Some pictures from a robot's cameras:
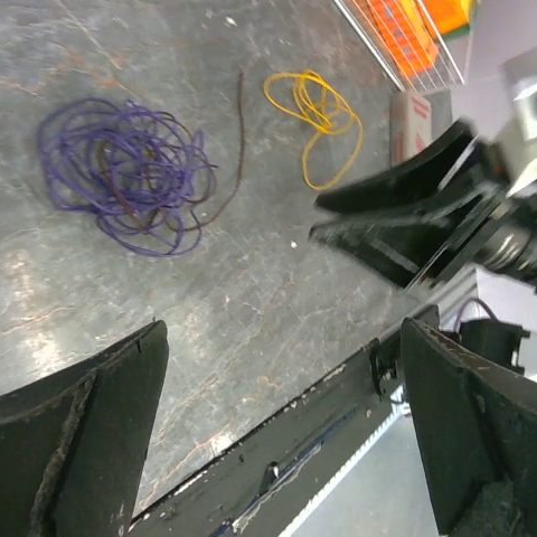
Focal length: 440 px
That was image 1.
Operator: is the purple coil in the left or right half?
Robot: left
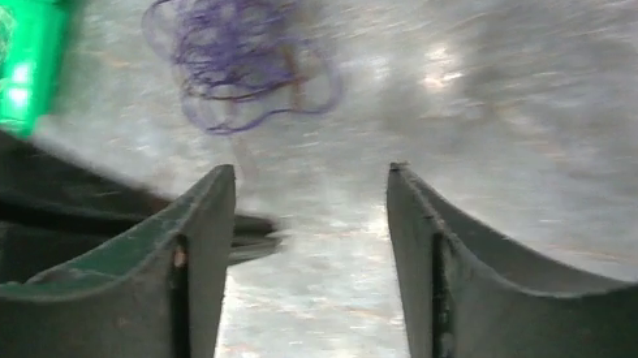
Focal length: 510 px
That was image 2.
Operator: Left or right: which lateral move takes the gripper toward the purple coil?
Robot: left
